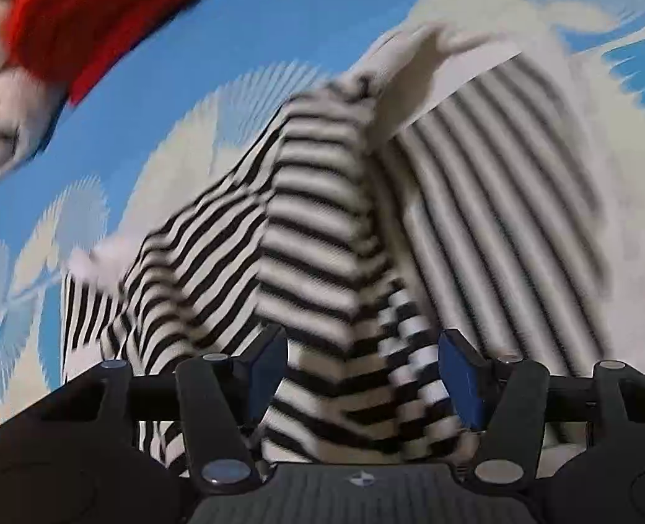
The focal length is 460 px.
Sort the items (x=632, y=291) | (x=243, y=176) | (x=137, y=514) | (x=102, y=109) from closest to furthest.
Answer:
(x=137, y=514) → (x=632, y=291) → (x=243, y=176) → (x=102, y=109)

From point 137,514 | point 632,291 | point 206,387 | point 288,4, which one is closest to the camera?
point 137,514

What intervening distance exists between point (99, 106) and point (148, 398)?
69.9 cm

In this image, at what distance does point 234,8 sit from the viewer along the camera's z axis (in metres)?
0.531

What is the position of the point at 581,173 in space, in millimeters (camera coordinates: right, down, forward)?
(130, -43, 204)

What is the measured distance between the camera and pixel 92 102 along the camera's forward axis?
0.677 metres

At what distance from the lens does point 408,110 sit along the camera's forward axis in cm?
28.6

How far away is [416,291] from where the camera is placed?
0.232m

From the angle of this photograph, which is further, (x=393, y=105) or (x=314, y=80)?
(x=314, y=80)

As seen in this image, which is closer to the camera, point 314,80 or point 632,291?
point 632,291

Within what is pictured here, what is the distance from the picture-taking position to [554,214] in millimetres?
204

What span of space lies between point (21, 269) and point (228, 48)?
42.9cm

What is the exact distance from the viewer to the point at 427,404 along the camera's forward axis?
200mm

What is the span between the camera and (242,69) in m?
0.442

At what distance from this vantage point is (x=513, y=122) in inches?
9.36

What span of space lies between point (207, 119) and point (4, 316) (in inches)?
17.09

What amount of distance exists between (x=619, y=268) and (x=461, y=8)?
0.797ft

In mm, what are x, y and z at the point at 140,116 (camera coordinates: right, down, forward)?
(-234, -178, 534)

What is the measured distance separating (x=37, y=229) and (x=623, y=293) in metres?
0.701

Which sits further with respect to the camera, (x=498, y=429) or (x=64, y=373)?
(x=64, y=373)

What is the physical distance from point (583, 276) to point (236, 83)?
0.373 metres

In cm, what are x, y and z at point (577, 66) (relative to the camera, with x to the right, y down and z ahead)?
(15.7, -12.0, 23.7)

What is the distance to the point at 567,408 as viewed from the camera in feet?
0.263
